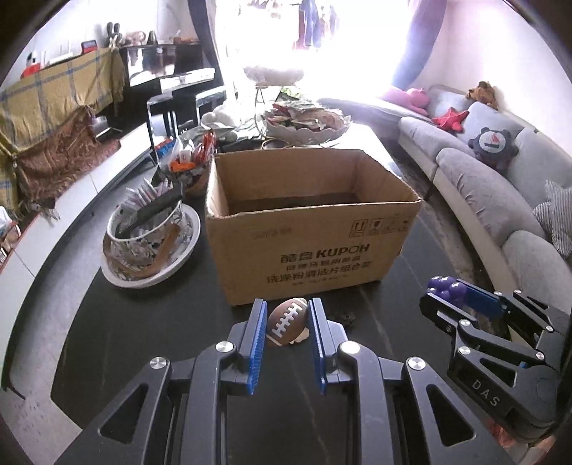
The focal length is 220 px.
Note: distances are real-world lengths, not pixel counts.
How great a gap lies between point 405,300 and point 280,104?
0.645 meters

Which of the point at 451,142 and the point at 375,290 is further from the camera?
the point at 451,142

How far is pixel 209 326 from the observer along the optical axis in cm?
27.0

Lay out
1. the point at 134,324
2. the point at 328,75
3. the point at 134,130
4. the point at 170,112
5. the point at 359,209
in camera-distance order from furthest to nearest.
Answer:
the point at 328,75 → the point at 170,112 → the point at 134,130 → the point at 134,324 → the point at 359,209

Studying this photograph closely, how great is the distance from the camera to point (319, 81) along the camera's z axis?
2690 millimetres

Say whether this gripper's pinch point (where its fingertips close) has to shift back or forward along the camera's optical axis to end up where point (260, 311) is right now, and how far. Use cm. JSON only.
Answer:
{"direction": "back", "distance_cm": 2.9}

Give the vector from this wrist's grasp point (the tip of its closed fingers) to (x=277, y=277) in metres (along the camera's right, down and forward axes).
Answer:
(-0.010, -0.002, 0.123)

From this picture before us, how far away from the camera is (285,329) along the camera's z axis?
10.8cm

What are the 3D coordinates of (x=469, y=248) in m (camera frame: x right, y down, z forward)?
(1.038, 0.000, 0.931)

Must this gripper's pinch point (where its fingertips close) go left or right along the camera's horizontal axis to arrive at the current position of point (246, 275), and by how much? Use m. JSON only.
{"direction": "left", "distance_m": 0.043}

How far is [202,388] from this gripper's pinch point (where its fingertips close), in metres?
0.082

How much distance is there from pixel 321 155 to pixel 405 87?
274.4cm

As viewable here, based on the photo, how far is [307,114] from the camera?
0.560 metres

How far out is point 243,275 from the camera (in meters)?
0.239

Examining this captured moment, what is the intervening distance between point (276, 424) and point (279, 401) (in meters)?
0.030

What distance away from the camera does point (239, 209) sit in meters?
0.318

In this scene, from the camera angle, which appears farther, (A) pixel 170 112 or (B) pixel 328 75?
(B) pixel 328 75

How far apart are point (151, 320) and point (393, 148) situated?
2.098 meters

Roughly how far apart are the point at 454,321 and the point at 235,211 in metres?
0.299

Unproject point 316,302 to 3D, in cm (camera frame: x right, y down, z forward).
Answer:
(1.6, 2.8, 11.1)

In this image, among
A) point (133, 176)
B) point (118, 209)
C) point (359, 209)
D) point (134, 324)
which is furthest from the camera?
point (133, 176)

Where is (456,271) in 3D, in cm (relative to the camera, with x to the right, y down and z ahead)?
(82.0, 10.8, 83.0)

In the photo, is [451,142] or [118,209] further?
[451,142]

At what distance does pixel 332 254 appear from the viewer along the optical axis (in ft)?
0.794

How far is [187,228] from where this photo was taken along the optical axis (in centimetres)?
37.1

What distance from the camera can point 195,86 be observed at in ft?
5.284

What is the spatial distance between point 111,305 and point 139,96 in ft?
5.522
